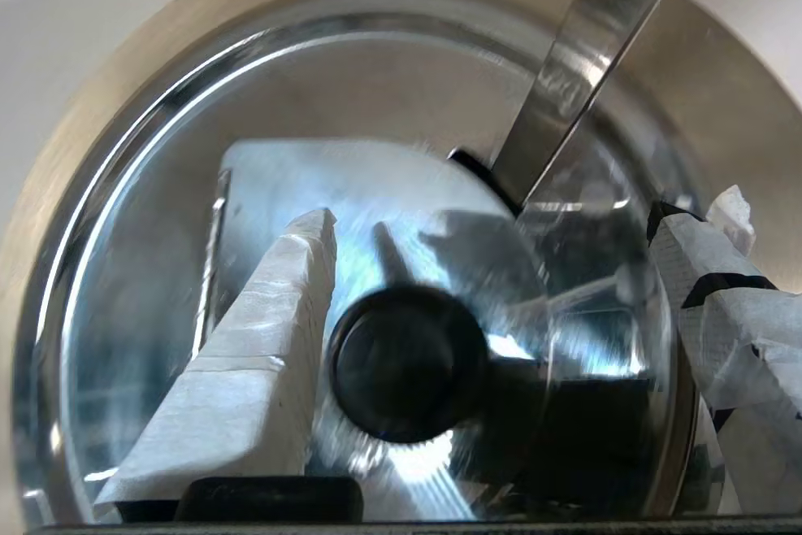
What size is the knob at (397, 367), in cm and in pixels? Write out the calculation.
Actual size ≈ 3.1 cm
Opposite edges: (336, 401), (478, 324)
Size in the image = √((478 - 336)² + (401 - 324)²) = 162 px
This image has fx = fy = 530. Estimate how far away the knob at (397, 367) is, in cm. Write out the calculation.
Depth = focal length × actual size / size in the image = 530 × 3.1 / 162 = 10.1 cm
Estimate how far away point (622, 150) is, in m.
0.12
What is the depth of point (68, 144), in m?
0.20
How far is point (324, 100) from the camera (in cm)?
17.9
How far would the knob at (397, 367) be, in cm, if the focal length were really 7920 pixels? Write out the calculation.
Depth = focal length × actual size / size in the image = 7920 × 3.1 / 162 = 151.6 cm
